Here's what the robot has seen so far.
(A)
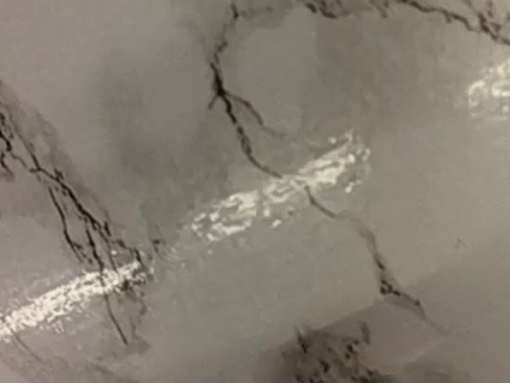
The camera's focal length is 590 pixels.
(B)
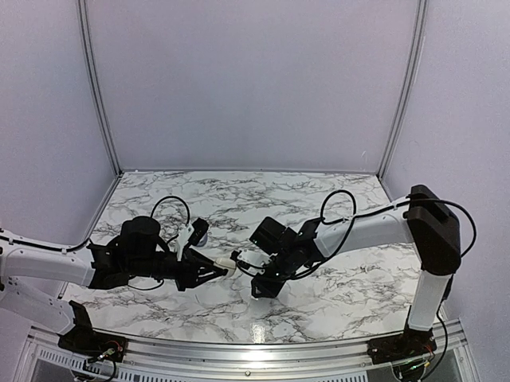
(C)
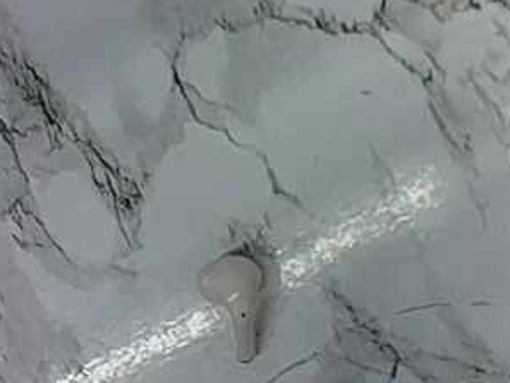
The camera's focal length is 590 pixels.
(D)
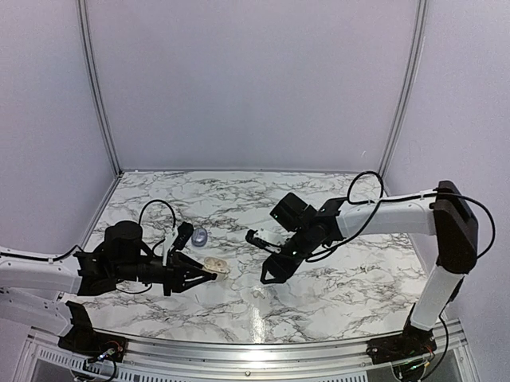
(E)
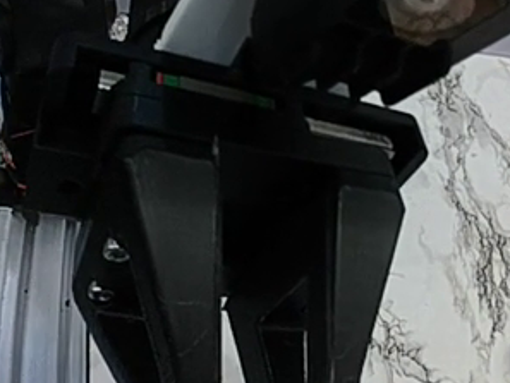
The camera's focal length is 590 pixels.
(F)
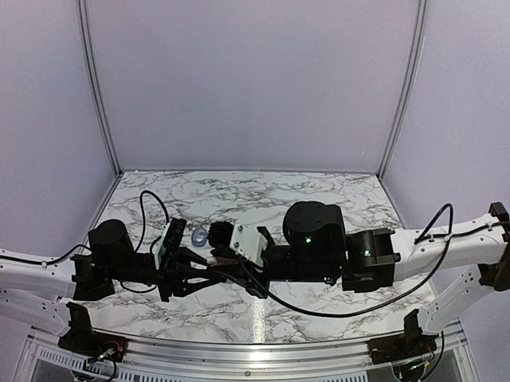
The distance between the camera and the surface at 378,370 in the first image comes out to 4 in.
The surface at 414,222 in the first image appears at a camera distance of 4 in.
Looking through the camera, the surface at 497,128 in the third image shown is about 6 in away.
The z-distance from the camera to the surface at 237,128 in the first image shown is 4 in.
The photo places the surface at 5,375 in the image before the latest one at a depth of 13 in.
